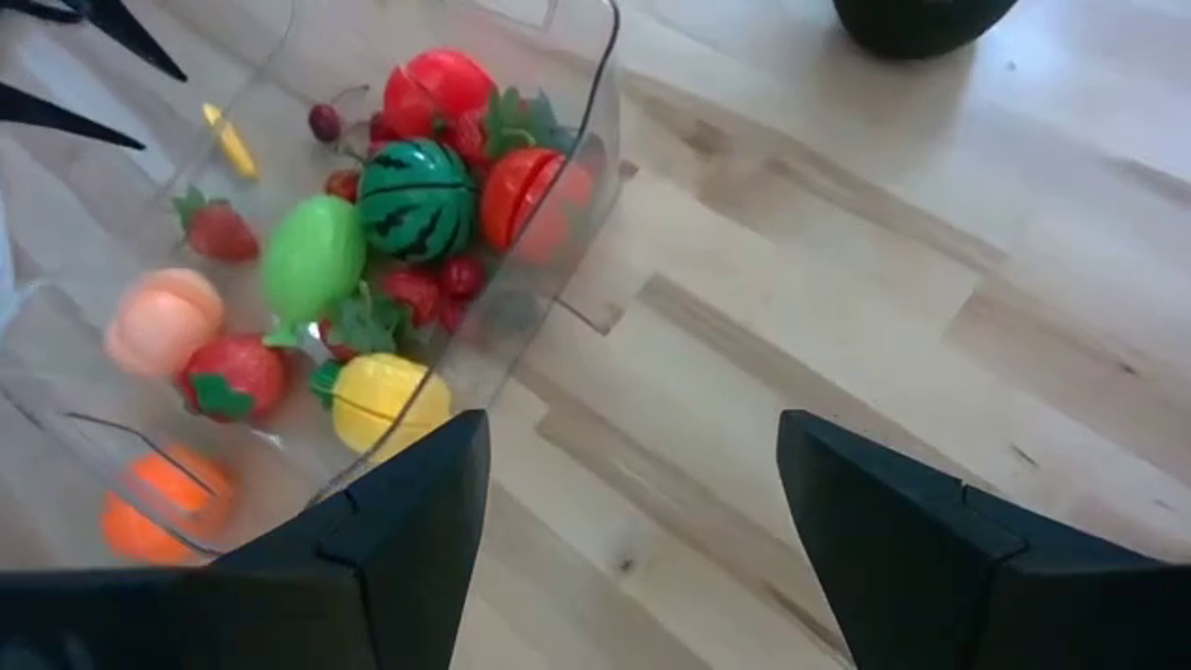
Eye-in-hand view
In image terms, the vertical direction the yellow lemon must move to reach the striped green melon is up.
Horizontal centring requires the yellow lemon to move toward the right.
